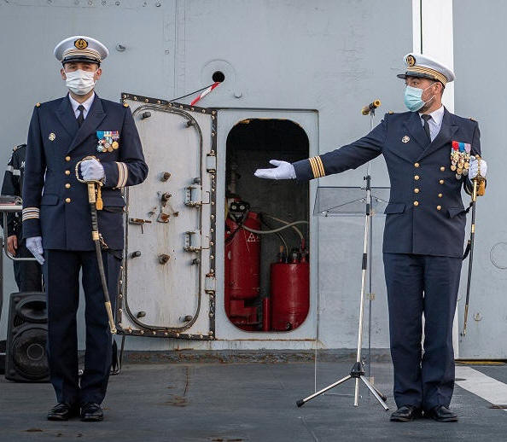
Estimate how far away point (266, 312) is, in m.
9.609
